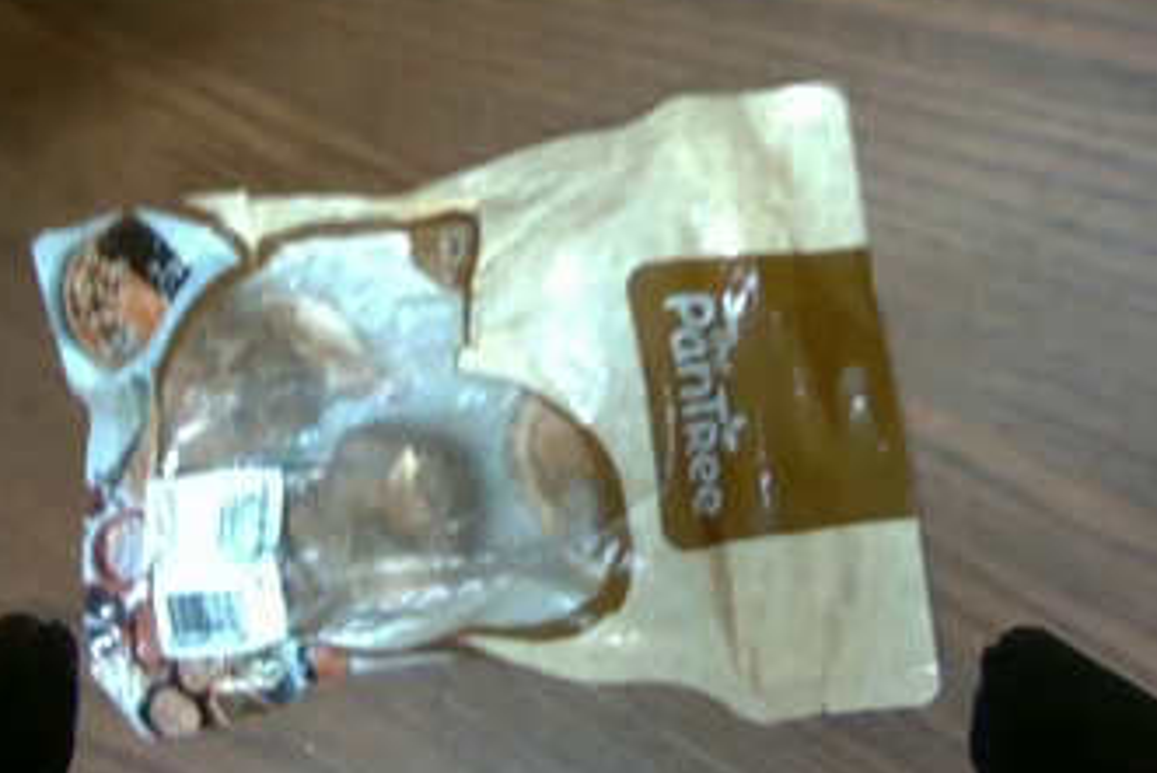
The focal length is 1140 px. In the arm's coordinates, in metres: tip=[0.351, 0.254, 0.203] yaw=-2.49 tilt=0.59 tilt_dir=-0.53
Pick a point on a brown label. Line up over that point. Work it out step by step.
Brown label: pixel (777, 431)
Spot straight below the gripper: (726, 491)
Gap right in the image ≈ 0.012 m
Gap up in the image ≈ 0.015 m
Image right, in the arm's axes = (cos(yaw), sin(yaw)) = (cos(-2.49), sin(-2.49)) = (-0.795, -0.606)
Image up, in the arm's axes = (-sin(yaw), cos(yaw)) = (0.606, -0.795)
Move = gap right * image right + gap up * image up = 0.012 * (-0.795, -0.606) + 0.015 * (0.606, -0.795) = (0.000, -0.019) m
Goal = tip + move = (0.351, 0.254) + (0.000, -0.019) = (0.351, 0.235) m
Distance to move = sqrt(0.000^2 + (-0.019)^2) = 0.019 m
Lined up to begin with (within 0.02 m)? 0.019 < 0.02, so yes
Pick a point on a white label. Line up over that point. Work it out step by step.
White label: pixel (218, 508)
Spot straight below the gripper: (726, 491)
Gap right in the image ≈ -0.133 m
Gap up in the image ≈ -0.008 m
Image right, in the arm's axes = (cos(yaw), sin(yaw)) = (cos(-2.49), sin(-2.49)) = (-0.795, -0.606)
Image up, in the arm's axes = (-sin(yaw), cos(yaw)) = (0.606, -0.795)
Move = gap right * image right + gap up * image up = -0.133 * (-0.795, -0.606) + (-0.008) * (0.606, -0.795) = (0.101, 0.087) m
Goal = tip + move = (0.351, 0.254) + (0.101, 0.087) = (0.452, 0.341) m
Distance to move = sqrt(0.101^2 + 0.087^2) = 0.133 m
Lined up to begin with (within 0.02 m)? 0.133 >= 0.02, so no
